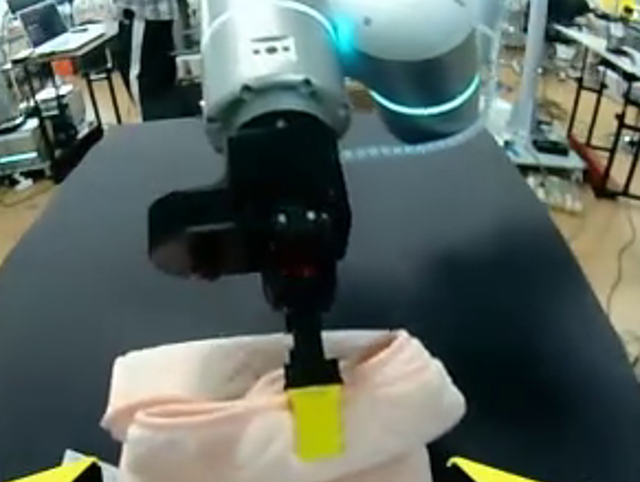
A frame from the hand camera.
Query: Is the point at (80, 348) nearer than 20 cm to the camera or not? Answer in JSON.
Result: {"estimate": false}
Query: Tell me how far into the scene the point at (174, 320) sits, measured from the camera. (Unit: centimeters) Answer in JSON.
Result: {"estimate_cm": 40}
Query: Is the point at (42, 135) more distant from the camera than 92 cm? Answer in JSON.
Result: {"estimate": true}
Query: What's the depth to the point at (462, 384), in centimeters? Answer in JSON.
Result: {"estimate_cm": 35}
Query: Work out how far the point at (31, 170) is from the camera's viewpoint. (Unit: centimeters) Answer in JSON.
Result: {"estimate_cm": 213}
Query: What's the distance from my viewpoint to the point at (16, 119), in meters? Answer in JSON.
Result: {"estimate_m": 2.13}
